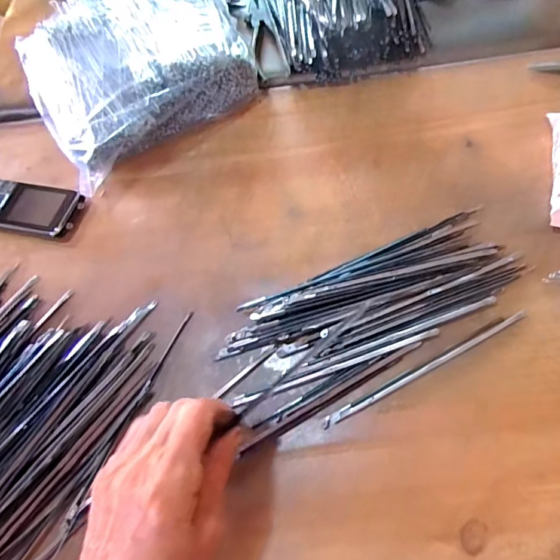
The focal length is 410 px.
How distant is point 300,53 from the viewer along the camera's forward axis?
0.428 metres

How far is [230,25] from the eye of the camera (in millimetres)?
458

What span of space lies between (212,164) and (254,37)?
0.180m

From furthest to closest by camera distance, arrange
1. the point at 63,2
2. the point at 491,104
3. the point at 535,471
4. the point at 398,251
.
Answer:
1. the point at 63,2
2. the point at 491,104
3. the point at 398,251
4. the point at 535,471

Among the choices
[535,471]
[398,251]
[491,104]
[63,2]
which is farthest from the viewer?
[63,2]

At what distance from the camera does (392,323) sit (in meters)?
0.344

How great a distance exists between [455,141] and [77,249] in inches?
15.80

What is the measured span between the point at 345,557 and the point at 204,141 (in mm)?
403

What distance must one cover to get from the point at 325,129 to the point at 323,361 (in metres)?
0.250

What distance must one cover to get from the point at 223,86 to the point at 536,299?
376 millimetres

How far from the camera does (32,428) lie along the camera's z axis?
14.83 inches

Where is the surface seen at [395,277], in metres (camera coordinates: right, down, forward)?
(0.102, -0.004, 0.350)

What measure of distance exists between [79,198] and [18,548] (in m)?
0.288

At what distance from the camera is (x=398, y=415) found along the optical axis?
1.073 ft

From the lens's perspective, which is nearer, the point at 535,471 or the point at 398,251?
the point at 535,471

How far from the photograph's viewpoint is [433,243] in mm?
357

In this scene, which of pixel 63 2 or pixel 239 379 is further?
pixel 63 2

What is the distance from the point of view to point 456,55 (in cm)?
42.8

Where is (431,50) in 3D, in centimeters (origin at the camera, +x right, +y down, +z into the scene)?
(17.6, -27.0, 43.0)

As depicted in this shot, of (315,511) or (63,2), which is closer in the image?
(315,511)

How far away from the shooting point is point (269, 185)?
42.5 cm

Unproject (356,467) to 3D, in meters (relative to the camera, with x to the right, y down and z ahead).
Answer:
(0.061, 0.137, 0.325)

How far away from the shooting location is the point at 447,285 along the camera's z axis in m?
0.343
